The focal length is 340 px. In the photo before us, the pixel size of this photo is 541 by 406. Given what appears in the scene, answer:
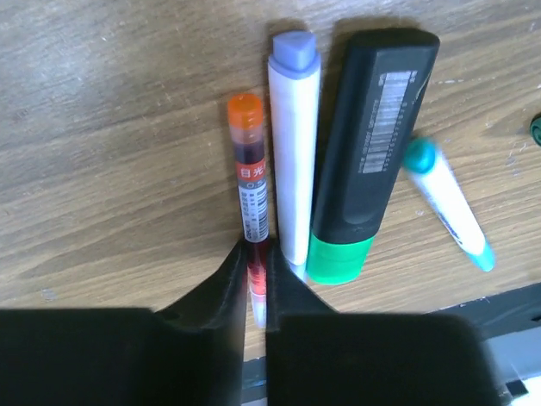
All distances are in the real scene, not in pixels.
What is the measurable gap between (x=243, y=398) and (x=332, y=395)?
379mm

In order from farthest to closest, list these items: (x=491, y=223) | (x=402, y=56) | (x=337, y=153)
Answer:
(x=491, y=223) > (x=337, y=153) > (x=402, y=56)

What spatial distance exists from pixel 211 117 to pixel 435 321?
0.080 m

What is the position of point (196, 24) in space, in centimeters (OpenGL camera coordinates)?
(-1.7, 4.1, -7.8)

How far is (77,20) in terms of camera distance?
73 millimetres

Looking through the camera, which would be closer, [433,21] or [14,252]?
[433,21]

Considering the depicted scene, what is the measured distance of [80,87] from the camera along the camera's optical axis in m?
0.084

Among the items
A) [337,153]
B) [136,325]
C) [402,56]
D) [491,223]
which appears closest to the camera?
[136,325]

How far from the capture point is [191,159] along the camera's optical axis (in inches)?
4.20

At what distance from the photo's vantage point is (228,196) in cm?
12.2

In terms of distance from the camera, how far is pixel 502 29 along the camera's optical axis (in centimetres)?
9.2

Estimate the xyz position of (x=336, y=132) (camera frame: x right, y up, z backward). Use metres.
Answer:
(0.019, 0.020, -0.097)

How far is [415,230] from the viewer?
6.49 inches

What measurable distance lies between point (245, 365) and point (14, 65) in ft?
0.868

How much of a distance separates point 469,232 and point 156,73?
0.492 feet

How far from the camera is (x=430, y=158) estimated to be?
0.383 ft

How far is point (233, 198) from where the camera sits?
12.4 centimetres

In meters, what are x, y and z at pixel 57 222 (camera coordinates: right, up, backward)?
(-0.074, -0.007, -0.117)

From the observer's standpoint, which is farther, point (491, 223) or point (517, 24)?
point (491, 223)

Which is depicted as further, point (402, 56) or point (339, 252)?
point (339, 252)

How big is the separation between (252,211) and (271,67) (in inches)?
2.02

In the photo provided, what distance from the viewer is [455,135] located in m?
0.120
